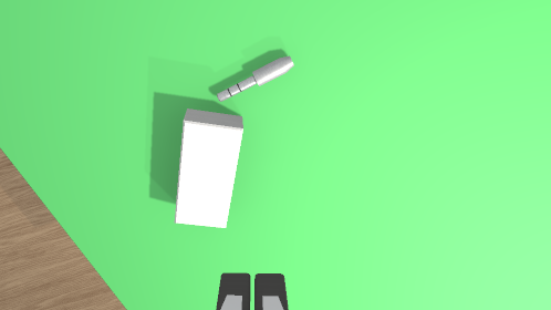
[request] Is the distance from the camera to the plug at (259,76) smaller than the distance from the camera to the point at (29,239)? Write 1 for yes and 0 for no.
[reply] 1
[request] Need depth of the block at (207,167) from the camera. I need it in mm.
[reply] 248 mm.
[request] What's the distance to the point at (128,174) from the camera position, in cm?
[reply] 27.2 cm.
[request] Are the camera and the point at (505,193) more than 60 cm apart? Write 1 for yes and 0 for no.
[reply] 0
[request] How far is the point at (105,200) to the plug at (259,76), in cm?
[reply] 16.6 cm.
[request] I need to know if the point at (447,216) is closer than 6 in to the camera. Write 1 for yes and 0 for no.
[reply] 0
